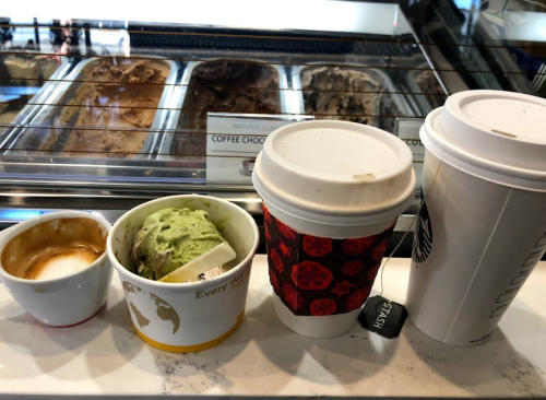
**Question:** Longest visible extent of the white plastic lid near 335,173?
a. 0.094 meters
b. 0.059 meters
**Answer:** a

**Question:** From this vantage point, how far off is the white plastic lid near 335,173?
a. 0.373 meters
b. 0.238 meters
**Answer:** a

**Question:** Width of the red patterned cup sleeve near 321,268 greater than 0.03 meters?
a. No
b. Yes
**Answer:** b

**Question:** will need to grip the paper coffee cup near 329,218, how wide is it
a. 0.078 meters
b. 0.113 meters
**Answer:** a

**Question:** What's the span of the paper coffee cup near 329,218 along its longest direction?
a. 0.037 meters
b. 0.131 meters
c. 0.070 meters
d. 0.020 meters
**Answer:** b

